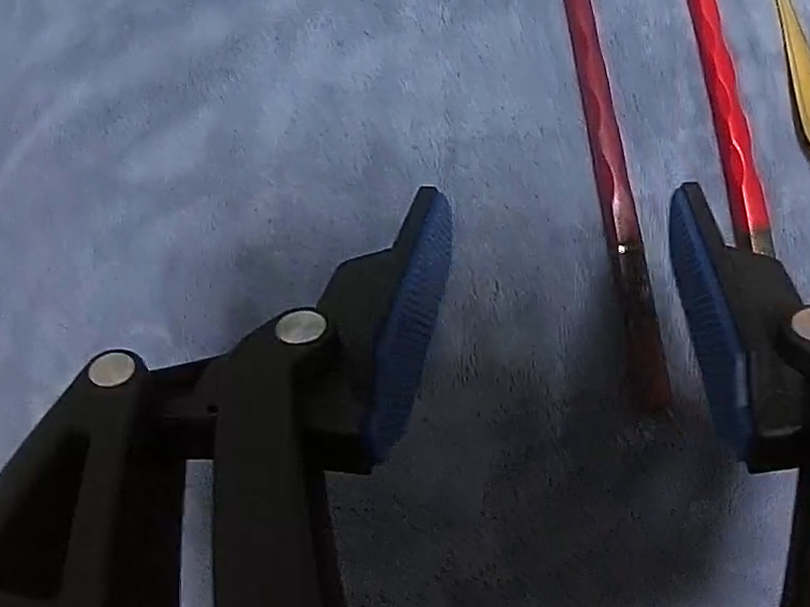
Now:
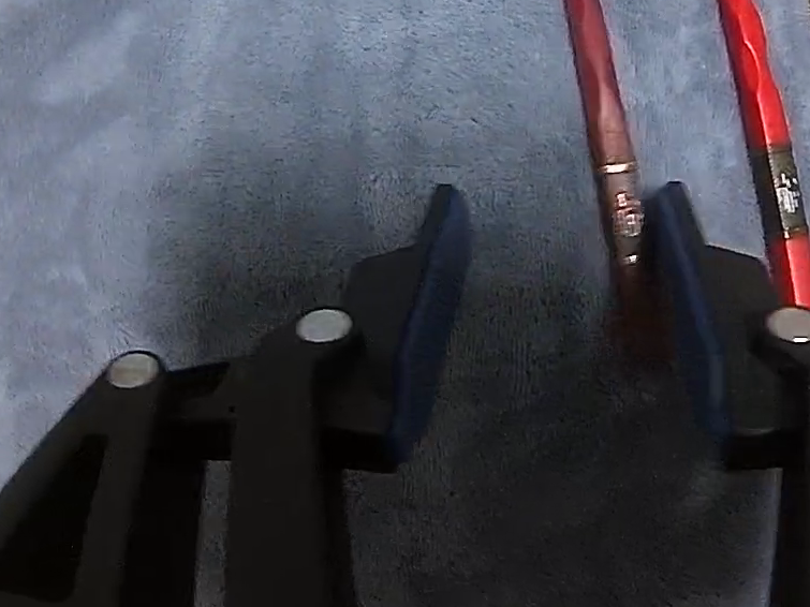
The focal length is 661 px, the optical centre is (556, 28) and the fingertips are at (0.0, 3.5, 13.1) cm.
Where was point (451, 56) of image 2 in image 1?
[486, 154]
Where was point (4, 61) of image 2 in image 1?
[87, 142]
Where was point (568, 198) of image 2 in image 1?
[584, 273]
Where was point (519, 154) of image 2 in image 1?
[543, 236]
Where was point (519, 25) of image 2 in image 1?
[544, 129]
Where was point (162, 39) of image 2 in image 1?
[236, 132]
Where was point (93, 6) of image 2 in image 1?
[173, 100]
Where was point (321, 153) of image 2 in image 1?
[376, 233]
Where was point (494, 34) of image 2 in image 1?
[522, 137]
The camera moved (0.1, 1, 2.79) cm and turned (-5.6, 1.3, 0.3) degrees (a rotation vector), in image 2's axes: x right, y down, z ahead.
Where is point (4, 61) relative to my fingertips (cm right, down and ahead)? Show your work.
In image 1: (87, 142)
Lens distortion: too large to triangulate
Depth ~ 11.9 cm
Right of the camera ~ -13.4 cm
Down from the camera ~ 0.8 cm
From the fingertips = (right, down, depth) - fingertips = (-13.4, 0.8, 11.9) - (0.0, 3.5, 13.1) = (-13.4, -2.7, -1.2) cm
If I closed now, would that point be between the fingertips? no
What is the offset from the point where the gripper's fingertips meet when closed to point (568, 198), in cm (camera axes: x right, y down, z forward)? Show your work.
In image 1: (584, 273)
Lens distortion: small
With the camera's turn undone = (584, 273) rotated by (5.6, -1.3, -0.3) degrees = (569, 202)
Disparity in y = 202 - 198 = 4 px, too small to triangulate
Depth ~ 12.6 cm
Right of the camera = (x - centre x) * depth / focal length = (568 - 556) * 12.6 / 661 = 0.2 cm
Down from the camera = (y - centre y) * depth / focal length = (198 - 28) * 12.6 / 661 = 3.2 cm
From the fingertips = (right, down, depth) - fingertips = (0.2, 3.2, 12.6) - (0.0, 3.5, 13.1) = (0.2, -0.3, -0.5) cm
If I closed now, would that point be between the fingertips? yes
